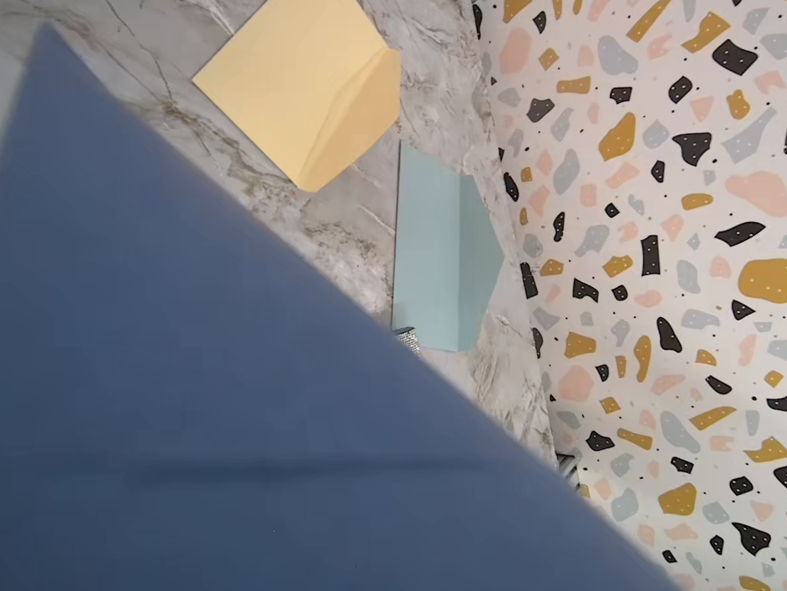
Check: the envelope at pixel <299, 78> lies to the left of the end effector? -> yes
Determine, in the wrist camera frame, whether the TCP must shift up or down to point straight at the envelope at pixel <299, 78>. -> up
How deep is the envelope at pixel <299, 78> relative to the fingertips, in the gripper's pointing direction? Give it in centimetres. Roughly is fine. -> approximately 39 centimetres
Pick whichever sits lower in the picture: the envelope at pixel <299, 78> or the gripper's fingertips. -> the gripper's fingertips
